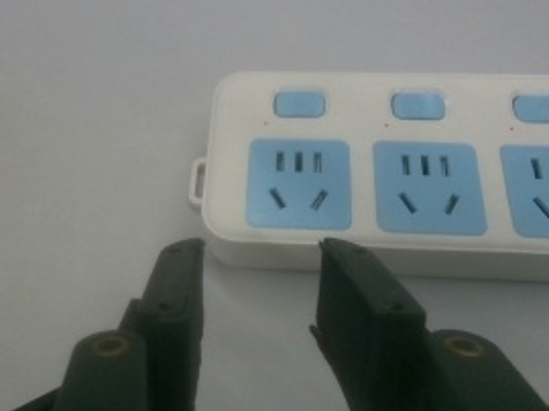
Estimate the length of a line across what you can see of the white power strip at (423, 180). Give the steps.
True span ≈ 7.3 cm
Opposite edges: (421, 276), (427, 77)
Span in pixels = √((427 - 421)² + (276 - 77)²) = 199 px
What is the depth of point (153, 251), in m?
0.175
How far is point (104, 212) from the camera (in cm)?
18.3
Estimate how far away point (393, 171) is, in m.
0.148
